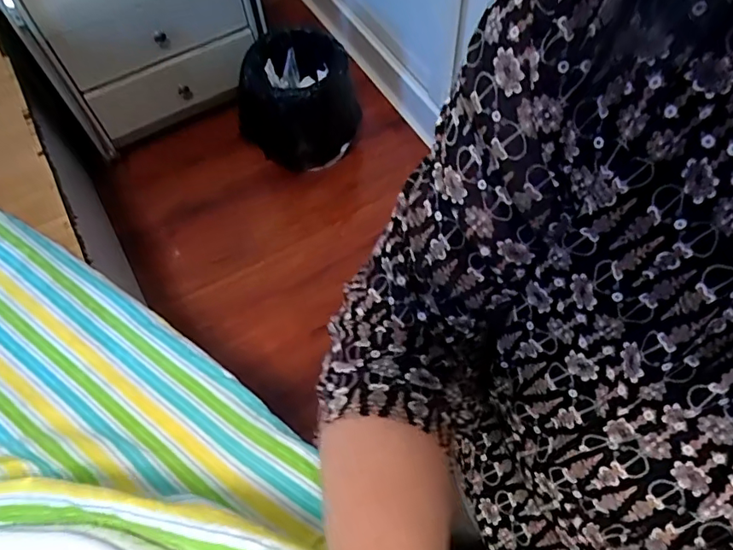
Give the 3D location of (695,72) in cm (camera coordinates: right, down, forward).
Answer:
(11.1, -6.9, 18.1)

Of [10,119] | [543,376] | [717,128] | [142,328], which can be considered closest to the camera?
[717,128]

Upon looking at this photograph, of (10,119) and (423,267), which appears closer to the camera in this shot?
(423,267)

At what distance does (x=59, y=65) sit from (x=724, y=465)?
4.267ft

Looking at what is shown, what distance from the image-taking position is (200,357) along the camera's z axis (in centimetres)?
63.0

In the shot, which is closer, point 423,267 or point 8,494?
point 423,267

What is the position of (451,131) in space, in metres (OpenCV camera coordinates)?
(0.041, -0.069, 0.258)

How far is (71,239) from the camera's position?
773 mm

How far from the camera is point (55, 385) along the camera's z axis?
2.032ft

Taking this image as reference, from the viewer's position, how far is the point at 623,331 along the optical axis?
23.4 centimetres

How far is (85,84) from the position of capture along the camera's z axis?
1.186m

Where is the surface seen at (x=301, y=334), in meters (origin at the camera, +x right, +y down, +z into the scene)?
(-0.130, 0.119, 1.072)

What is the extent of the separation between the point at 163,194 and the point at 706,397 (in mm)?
1185

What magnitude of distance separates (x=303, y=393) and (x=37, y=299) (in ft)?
1.585

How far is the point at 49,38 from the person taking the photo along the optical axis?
1070mm

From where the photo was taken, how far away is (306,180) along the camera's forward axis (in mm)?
1290

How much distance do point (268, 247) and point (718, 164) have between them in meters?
1.080

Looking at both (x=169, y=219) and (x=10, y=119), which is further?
(x=169, y=219)

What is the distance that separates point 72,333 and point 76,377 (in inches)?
2.43

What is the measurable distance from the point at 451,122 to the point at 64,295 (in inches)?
24.17

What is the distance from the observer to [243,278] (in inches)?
46.71

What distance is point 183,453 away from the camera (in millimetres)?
556

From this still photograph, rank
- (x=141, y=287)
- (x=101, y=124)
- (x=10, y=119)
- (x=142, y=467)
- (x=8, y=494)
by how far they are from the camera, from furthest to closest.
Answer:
(x=101, y=124), (x=141, y=287), (x=10, y=119), (x=142, y=467), (x=8, y=494)
